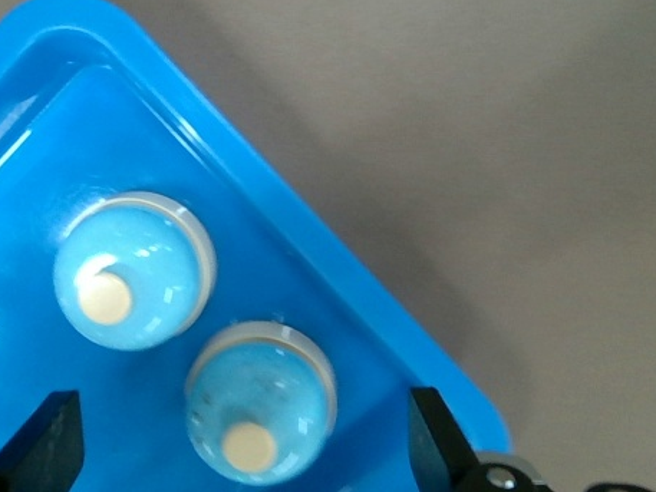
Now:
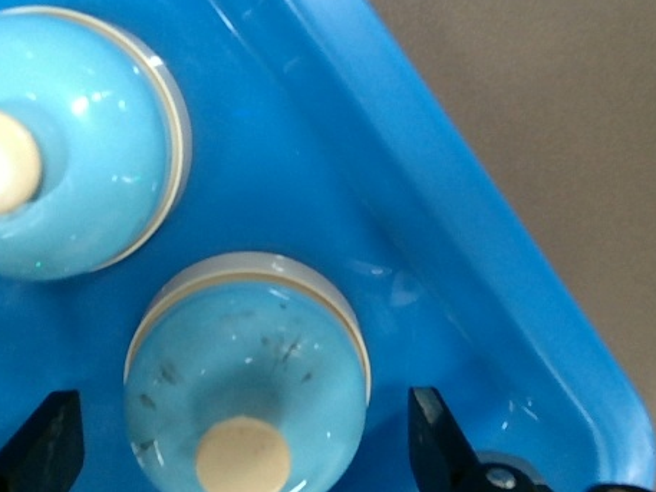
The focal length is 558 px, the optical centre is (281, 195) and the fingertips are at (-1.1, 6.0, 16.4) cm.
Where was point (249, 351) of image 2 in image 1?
[250, 385]
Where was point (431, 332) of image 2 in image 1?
[373, 363]
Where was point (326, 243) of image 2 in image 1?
[302, 311]
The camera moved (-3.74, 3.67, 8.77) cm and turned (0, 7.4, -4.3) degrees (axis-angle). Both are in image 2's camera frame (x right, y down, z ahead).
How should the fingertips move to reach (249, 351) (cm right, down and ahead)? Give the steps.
In image 1: (250, 385)
Lens distortion: small
Corrected for the turn = (250, 385) rotated by (0, -7.4, 4.3) degrees = (162, 383)
Disparity in x = 162 - 249 = -87 px
Pixels from centre = 162 - 281 = -119 px
Depth = (focal length * move right - pixels from centre * move ahead) / disparity = (558 * (-3.74) - (-119) * 8.77) / (-87) = (-2086.92 - (-1043.63)) / (-87) = -1043.29 / (-87) = 12.0 cm
Right of the camera = (x - centre x) * depth / focal length = (249 - 281) * 12.0 / 558 = -0.7 cm
Down from the camera = (y - centre y) * depth / focal length = (351 - 195) * 12.0 / 558 = 3.4 cm
From the fingertips = (right, down, depth) - fingertips = (-0.7, 3.4, 12.0) - (-1.1, 6.0, 16.4) = (0.4, -2.6, -4.4) cm
Would closing now pinch that exact spot? no
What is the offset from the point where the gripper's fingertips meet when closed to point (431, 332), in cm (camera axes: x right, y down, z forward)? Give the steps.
In image 1: (373, 363)
Lens distortion: small
Corrected for the turn = (373, 363) rotated by (0, -7.4, 4.3) degrees = (288, 365)
Disparity in x = 288 - 431 = -143 px
Pixels from centre = 288 - 281 = 7 px
Depth = (focal length * move right - pixels from centre * move ahead) / disparity = (558 * (-3.74) - 7 * 8.77) / (-143) = (-2086.92 - 61.39) / (-143) = -2148.31 / (-143) = 15.0 cm
Right of the camera = (x - centre x) * depth / focal length = (431 - 281) * 15.0 / 558 = 4.0 cm
Down from the camera = (y - centre y) * depth / focal length = (332 - 195) * 15.0 / 558 = 3.7 cm
From the fingertips = (right, down, depth) - fingertips = (4.0, 3.7, 15.0) - (-1.1, 6.0, 16.4) = (5.1, -2.3, -1.4) cm
Would closing now pinch that exact spot? no
